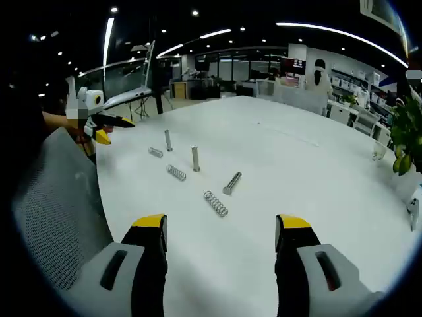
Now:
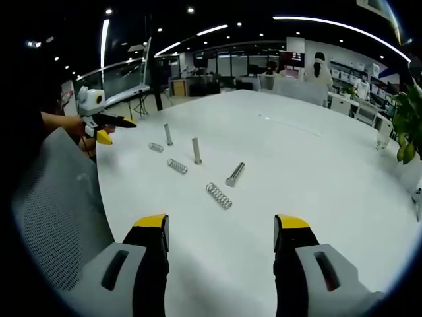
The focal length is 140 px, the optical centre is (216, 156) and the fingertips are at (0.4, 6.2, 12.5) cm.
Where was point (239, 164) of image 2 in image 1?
[236, 173]
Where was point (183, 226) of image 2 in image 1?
[181, 233]
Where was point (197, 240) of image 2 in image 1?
[195, 246]
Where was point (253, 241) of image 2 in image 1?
[248, 248]
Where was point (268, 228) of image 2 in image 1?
[266, 233]
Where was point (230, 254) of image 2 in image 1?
[226, 260]
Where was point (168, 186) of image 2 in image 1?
[167, 192]
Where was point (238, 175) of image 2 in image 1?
[234, 184]
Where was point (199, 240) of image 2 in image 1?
[197, 247]
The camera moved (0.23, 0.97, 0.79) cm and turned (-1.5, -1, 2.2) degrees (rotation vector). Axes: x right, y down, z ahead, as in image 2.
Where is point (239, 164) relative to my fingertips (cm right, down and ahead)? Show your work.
Same point in image 1: (236, 173)
Lens distortion: small
Corrected for the turn = (236, 173) rotated by (1.5, 1, -2.2) degrees = (239, 169)
Disparity in y = 169 − 164 = 5 px, too small to triangulate
Depth by eye ≈ 27.1 cm
Right of the camera ≈ 4.6 cm
Down from the camera ≈ 1.6 cm
From the fingertips = (right, down, depth) − fingertips = (4.6, 1.6, 27.1) − (0.4, 6.2, 12.5) = (4.2, -4.6, 14.6) cm
Between the fingers? no
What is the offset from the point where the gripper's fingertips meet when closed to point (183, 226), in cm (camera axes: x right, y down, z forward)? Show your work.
Same point in image 1: (181, 233)
Lens distortion: too large to triangulate
Depth by eye ≈ 17.5 cm
Right of the camera ≈ -4.6 cm
Down from the camera ≈ 9.9 cm
From the fingertips = (right, down, depth) − fingertips = (-4.6, 9.9, 17.5) − (0.4, 6.2, 12.5) = (-5.0, 3.7, 5.0) cm
Between the fingers? no
